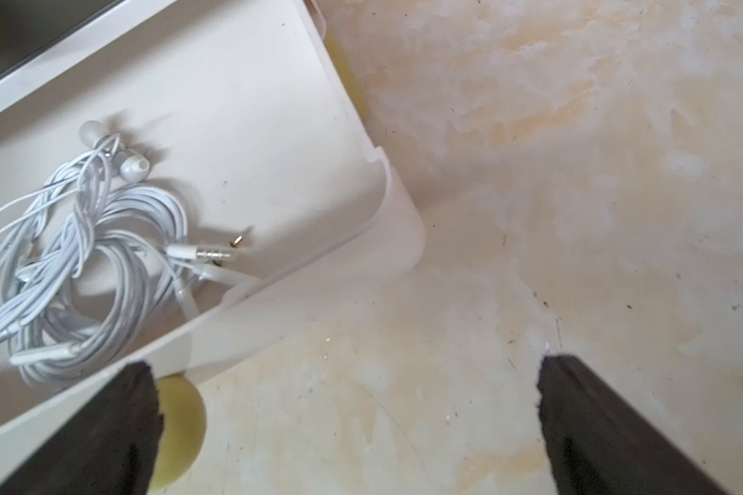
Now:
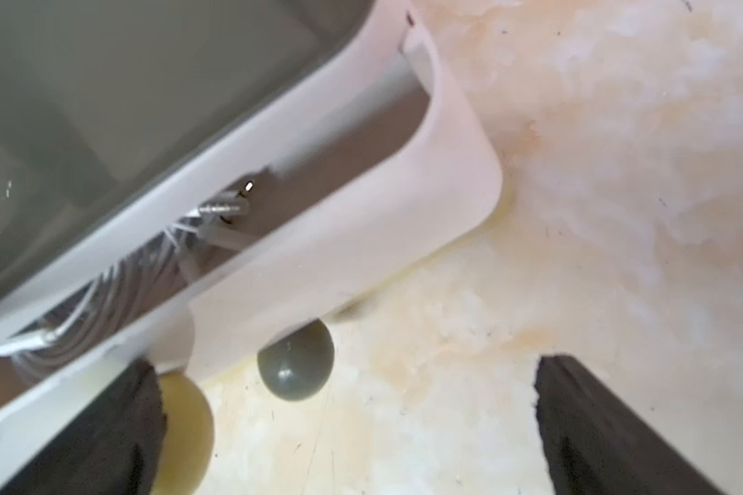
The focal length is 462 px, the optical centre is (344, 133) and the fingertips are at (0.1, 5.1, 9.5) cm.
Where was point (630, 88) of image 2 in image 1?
[442, 46]
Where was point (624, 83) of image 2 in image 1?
[439, 43]
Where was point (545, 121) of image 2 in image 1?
[392, 67]
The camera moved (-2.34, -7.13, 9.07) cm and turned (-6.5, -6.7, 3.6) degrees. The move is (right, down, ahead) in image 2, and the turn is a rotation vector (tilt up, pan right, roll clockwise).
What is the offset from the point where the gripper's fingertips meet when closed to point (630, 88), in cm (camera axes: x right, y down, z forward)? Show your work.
Match in image 1: (442, 46)
Lens distortion: small
Corrected for the turn = (442, 46) rotated by (6.5, 6.7, -3.6) degrees = (496, -22)
Shift in x = 496 − 630 = -134 px
Pixels from centre = 496 − 344 = 152 px
Depth = (focal length × move right − pixels from centre × move ahead) / shift = (462 × (-2.34) − 152 × 9.07) / (-134) = (-1081.08 − 1378.64) / (-134) = -2459.72 / (-134) = 18.4 cm
Right of the camera = (x − centre x) × depth / focal length = (630 − 344) × 18.4 / 462 = 11.4 cm
Down from the camera = (y − centre y) × depth / focal length = (88 − 133) × 18.4 / 462 = -1.8 cm
Offset = (right, down, depth) − fingertips = (11.4, -1.8, 18.4) − (0.1, 5.1, 9.5) = (11.3, -6.9, 8.9) cm
Would closing now pinch that exact spot? no
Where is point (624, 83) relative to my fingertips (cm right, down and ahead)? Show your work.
Match in image 1: (439, 43)
Lens distortion: small
Corrected for the turn = (439, 43) rotated by (6.5, 6.7, -3.6) degrees = (493, -25)
Shift in x = 493 − 624 = -131 px
Pixels from centre = 493 − 344 = 149 px
Depth = (focal length × move right − pixels from centre × move ahead) / shift = (462 × (-2.34) − 149 × 9.07) / (-131) = (-1081.08 − 1351.43) / (-131) = -2432.51 / (-131) = 18.6 cm
Right of the camera = (x − centre x) × depth / focal length = (624 − 344) × 18.6 / 462 = 11.3 cm
Down from the camera = (y − centre y) × depth / focal length = (83 − 133) × 18.6 / 462 = -2.0 cm
Offset = (right, down, depth) − fingertips = (11.3, -2.0, 18.6) − (0.1, 5.1, 9.5) = (11.2, -7.1, 9.1) cm
Would closing now pinch that exact spot? no
